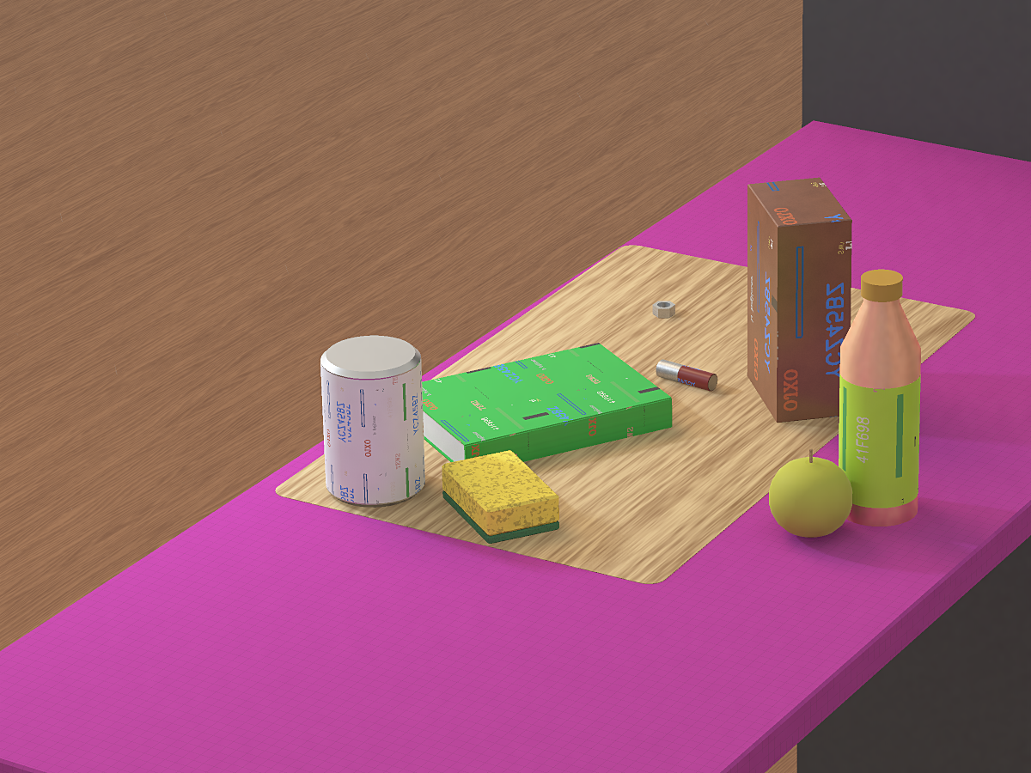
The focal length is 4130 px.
The sponge at <500, 496> has a depth from the camera of 300 centimeters.
The actual distance between the nut at <663, 309> and the spot at pixel <769, 310> is close to 22 centimeters.
The battery at <686, 375> sits 323 centimeters from the camera.
The can at <373, 421> lies at roughly 302 centimeters from the camera.
The direct distance between the battery at <686, 375> and the sponge at <500, 496> works out to 29 centimeters.
In this image, the depth of the spot at pixel <963, 546> is roughly 297 centimeters.
For the spot at pixel <67, 98> versus the spot at pixel <772, 299>, the deeper object is the spot at pixel <67, 98>.
